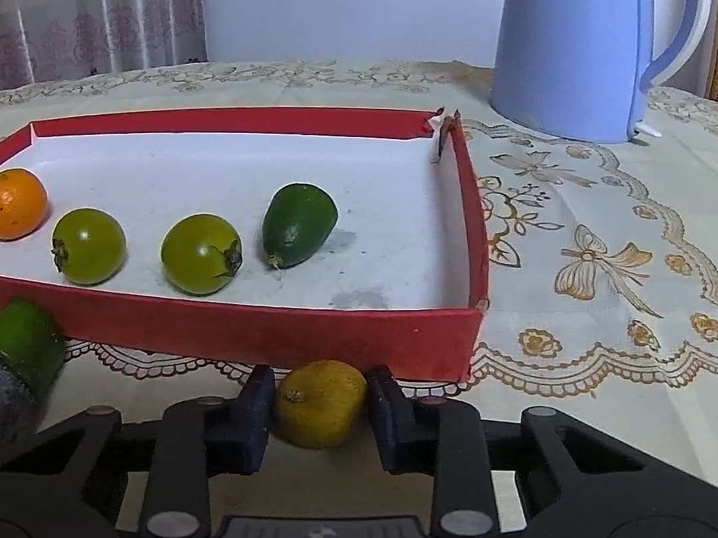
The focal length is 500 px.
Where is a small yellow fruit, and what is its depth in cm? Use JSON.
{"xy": [319, 405], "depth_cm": 12.4}
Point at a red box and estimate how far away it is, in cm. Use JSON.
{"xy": [257, 327], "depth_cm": 16.3}
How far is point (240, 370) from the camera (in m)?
0.179
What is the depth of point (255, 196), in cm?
28.2
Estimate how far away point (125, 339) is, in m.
0.180
